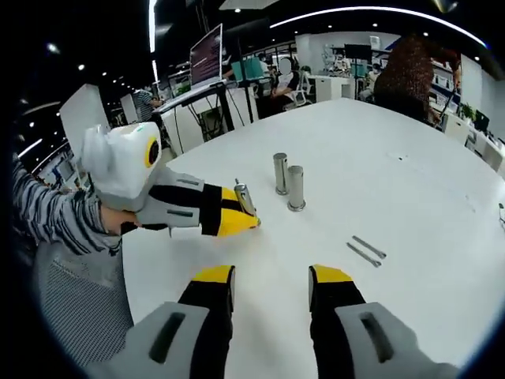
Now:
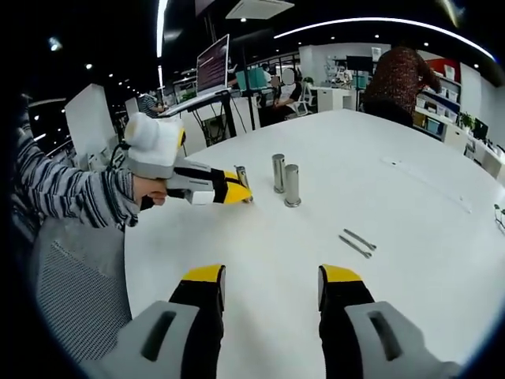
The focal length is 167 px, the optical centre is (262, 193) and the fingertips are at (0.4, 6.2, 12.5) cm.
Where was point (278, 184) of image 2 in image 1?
[280, 185]
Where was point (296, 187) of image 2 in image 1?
[300, 190]
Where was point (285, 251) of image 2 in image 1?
[289, 262]
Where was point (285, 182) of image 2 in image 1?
[287, 184]
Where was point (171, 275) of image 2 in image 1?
[173, 286]
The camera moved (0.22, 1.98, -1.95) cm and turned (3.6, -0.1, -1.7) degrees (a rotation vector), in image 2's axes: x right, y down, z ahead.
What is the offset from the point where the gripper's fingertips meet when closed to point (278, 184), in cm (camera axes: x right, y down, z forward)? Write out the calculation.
Same point in image 1: (280, 185)
Lens distortion: small
Corrected for the turn = (280, 185) rotated by (-3.6, 0.1, 1.7) degrees = (280, 196)
Disparity in y = 196 - 184 = 12 px
Pixels from centre = 196 - 193 = 3 px
Depth = (focal length * move down - pixels from centre * move ahead) / disparity = (167 * 1.98 - 3 * (-1.95)) / 12 = (330.66 - (-5.85)) / 12 = 336.51 / 12 = 28.0 cm
Right of the camera = (x - centre x) * depth / focal length = (278 - 262) * 28.0 / 167 = 2.7 cm
Down from the camera = (y - centre y) * depth / focal length = (184 - 193) * 28.0 / 167 = -1.5 cm
From the fingertips = (right, down, depth) - fingertips = (2.7, -1.5, 28.0) - (0.4, 6.2, 12.5) = (2.3, -7.7, 15.5) cm
If I closed now, would that point be between the fingertips? no
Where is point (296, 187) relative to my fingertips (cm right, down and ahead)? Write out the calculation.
Same point in image 1: (300, 190)
Lens distortion: small
Corrected for the turn = (300, 190) rotated by (-3.6, 0.1, 1.7) degrees = (300, 202)
Disparity in y = 202 - 187 = 15 px
Pixels from centre = 202 - 193 = 9 px
Depth = (focal length * move down - pixels from centre * move ahead) / disparity = (167 * 1.98 - 9 * (-1.95)) / 15 = (330.66 - (-17.55)) / 15 = 348.21 / 15 = 23.2 cm
Right of the camera = (x - centre x) * depth / focal length = (296 - 262) * 23.2 / 167 = 4.7 cm
Down from the camera = (y - centre y) * depth / focal length = (187 - 193) * 23.2 / 167 = -0.8 cm
From the fingertips = (right, down, depth) - fingertips = (4.7, -0.8, 23.2) - (0.4, 6.2, 12.5) = (4.3, -7.0, 10.7) cm
If I closed now, would that point be between the fingertips? no
